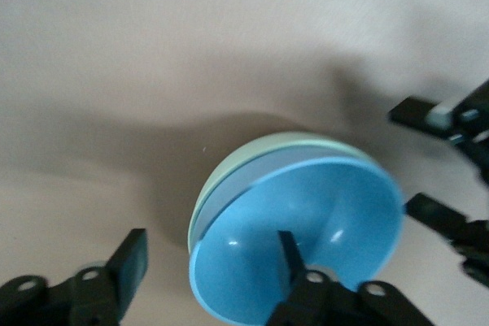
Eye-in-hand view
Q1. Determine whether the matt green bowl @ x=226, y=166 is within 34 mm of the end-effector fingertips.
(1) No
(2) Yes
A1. (1)

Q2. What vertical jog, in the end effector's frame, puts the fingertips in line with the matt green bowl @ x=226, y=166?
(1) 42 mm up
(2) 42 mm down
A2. (1)

